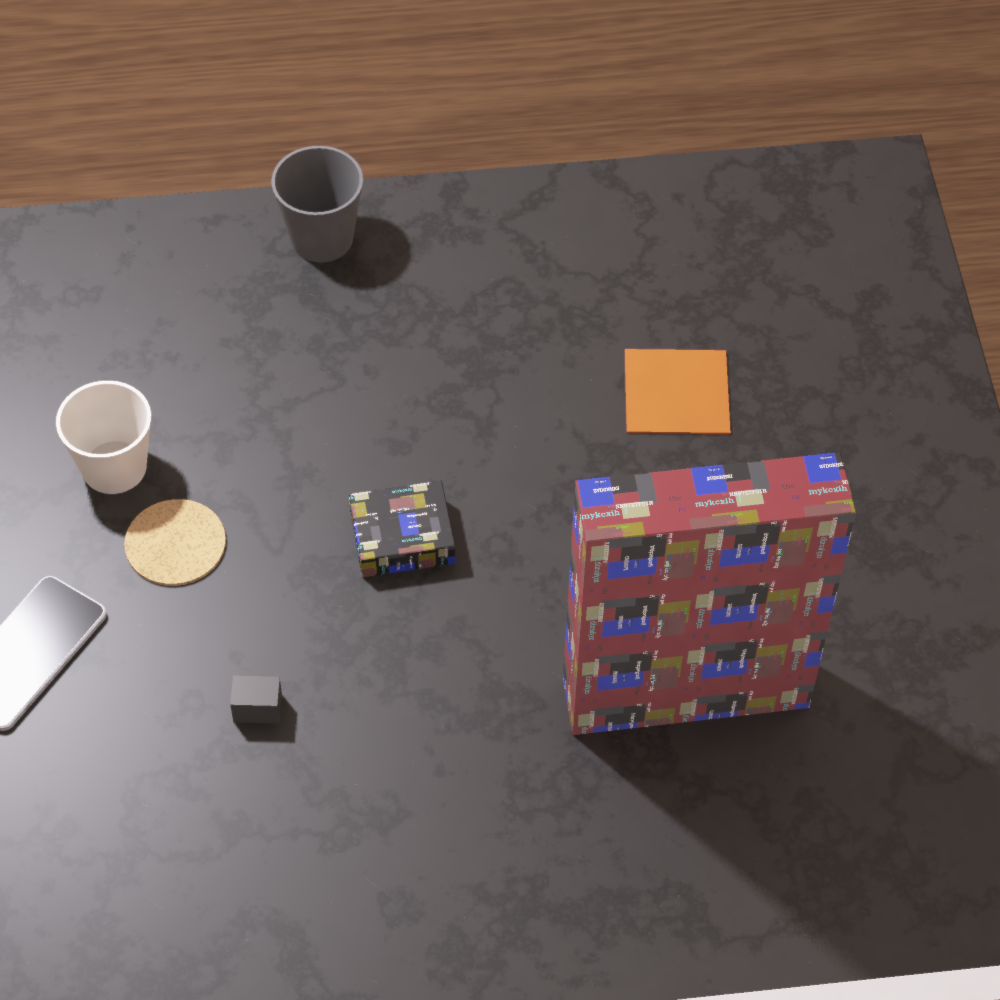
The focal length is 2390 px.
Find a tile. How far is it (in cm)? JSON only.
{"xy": [676, 391], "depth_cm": 222.2}
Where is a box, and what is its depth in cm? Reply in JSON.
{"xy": [402, 528], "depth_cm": 210.2}
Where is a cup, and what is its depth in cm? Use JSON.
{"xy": [106, 434], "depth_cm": 217.5}
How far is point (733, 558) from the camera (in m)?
1.82
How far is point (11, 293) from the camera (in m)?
2.28
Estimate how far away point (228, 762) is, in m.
2.01
